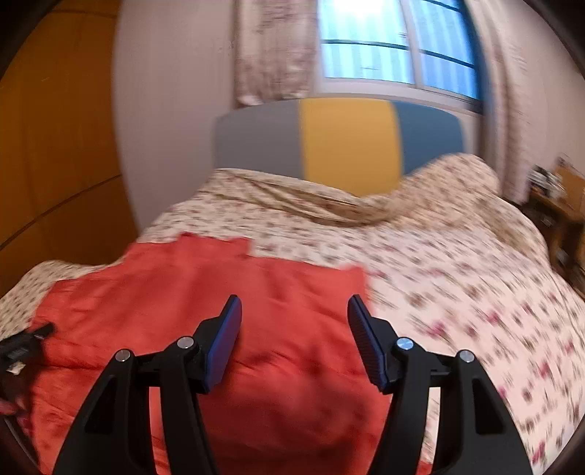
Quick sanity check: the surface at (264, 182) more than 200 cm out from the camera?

no

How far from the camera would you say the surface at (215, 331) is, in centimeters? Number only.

8.0

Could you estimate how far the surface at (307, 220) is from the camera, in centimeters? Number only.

82.2

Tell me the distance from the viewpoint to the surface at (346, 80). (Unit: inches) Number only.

36.8

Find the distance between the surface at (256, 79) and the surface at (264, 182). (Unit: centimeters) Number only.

54.1

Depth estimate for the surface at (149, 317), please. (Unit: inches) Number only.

5.8

